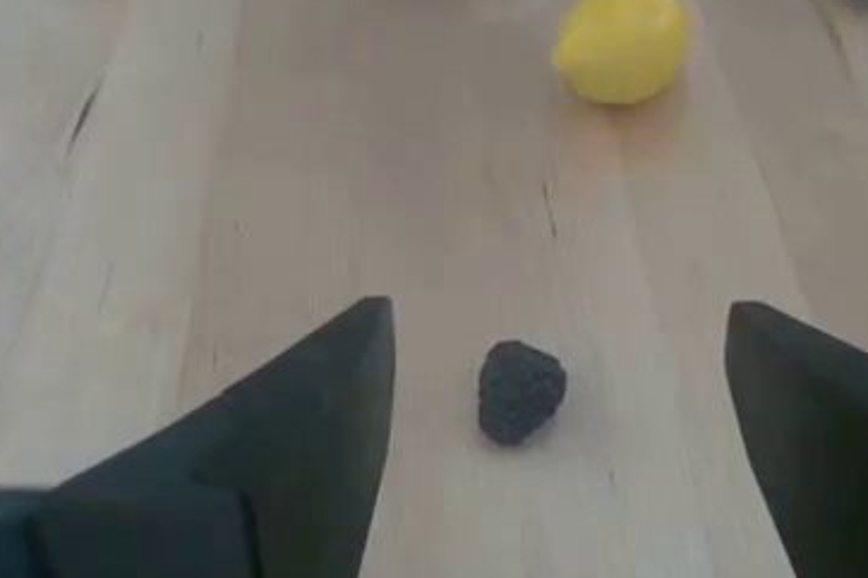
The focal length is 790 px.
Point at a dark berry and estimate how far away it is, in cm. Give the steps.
Location: (521, 382)
Endpoints: (493, 440), (538, 350)
Size in the image = √((538 - 493)² + (440 - 350)²) = 101 px
Real size ≈ 2.7 cm
Distance from the camera = focal length × real size / size in the image = 790 × 2.7 / 101 = 21.1 cm
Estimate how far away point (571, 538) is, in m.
0.197
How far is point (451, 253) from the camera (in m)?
0.248
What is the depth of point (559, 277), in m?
0.243
